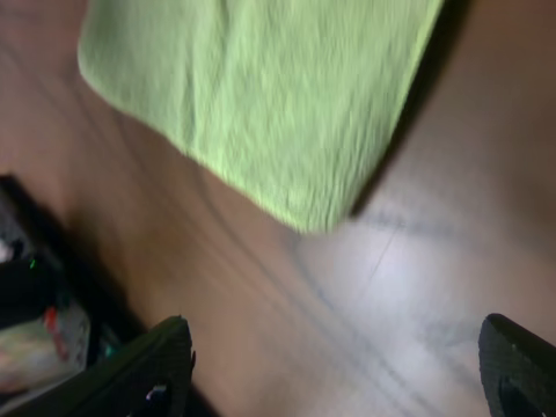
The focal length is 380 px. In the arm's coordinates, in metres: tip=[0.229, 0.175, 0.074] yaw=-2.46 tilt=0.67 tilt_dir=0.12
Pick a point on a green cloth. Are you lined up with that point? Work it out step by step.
Green cloth: pixel (268, 80)
Spot straight below the gripper: (437, 272)
Error right in the picture ≈ -0.097 m
Error up in the picture ≈ 0.094 m
Picture right, in the arm's axes = (cos(yaw), sin(yaw)) = (cos(-2.46), sin(-2.46)) = (-0.777, -0.630)
Picture up, in the arm's axes = (-sin(yaw), cos(yaw)) = (0.630, -0.777)
Move = error right × picture right + error up × picture up = -0.097 × (-0.777, -0.630) + 0.094 × (0.630, -0.777) = (0.135, -0.012) m
Target = tip + move = (0.229, 0.175) + (0.135, -0.012) = (0.364, 0.163) m
Distance to move = √(0.135² + (-0.012)²) = 0.136 m
Lined up (within 0.02 m)? 0.136 ≥ 0.02, so no
